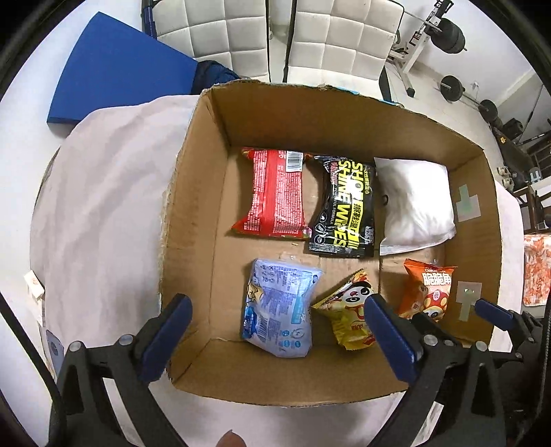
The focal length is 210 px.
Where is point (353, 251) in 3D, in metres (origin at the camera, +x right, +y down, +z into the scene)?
(0.087, 0.021, 0.226)

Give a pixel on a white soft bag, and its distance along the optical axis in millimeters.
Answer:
(413, 199), 183 millimeters

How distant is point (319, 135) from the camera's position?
0.208 meters

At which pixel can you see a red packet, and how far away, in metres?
(275,192), 0.204 metres

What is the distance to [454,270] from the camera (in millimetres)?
207

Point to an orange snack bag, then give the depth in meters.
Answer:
(427,292), 0.173 meters

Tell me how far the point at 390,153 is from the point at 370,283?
16.0 cm

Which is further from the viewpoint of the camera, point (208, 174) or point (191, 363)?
point (208, 174)

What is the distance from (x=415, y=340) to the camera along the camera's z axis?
0.062 metres

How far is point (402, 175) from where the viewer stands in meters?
0.191

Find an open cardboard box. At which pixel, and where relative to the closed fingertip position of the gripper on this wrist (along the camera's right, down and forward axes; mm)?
(193, 213), offset (-68, -51, 33)

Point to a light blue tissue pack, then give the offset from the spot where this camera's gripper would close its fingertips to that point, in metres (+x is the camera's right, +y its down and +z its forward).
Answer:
(279, 309), offset (0.003, 0.034, 0.049)

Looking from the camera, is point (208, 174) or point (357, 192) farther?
point (357, 192)

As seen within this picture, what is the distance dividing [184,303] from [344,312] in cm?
15.1

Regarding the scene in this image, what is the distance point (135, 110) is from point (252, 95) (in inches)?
9.19

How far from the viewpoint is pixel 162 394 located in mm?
189

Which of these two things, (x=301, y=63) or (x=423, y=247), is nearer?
(x=423, y=247)

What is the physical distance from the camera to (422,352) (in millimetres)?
55

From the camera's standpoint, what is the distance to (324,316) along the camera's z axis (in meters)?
0.217

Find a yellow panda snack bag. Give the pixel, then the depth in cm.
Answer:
(348,313), 18.6 cm

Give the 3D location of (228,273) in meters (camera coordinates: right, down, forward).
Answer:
(-0.053, 0.044, 0.222)

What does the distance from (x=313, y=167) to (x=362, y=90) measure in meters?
0.686

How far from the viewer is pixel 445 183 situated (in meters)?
0.188
